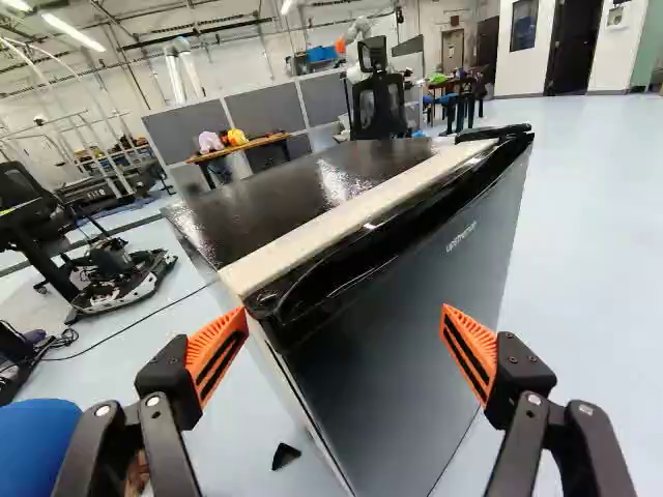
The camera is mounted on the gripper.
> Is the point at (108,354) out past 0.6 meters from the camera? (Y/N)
Y
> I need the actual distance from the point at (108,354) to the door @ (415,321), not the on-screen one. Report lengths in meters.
1.81 meters
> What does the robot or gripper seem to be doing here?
Approaching a mini fridge, perhaps to open it
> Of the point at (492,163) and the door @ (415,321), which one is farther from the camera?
the point at (492,163)
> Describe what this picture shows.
A two-fingered gripper with orange finger pads is in front of a small dark fridge in a large lab-like room with desks, chairs and grey partitions.
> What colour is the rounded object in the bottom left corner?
Blue
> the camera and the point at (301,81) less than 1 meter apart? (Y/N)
N
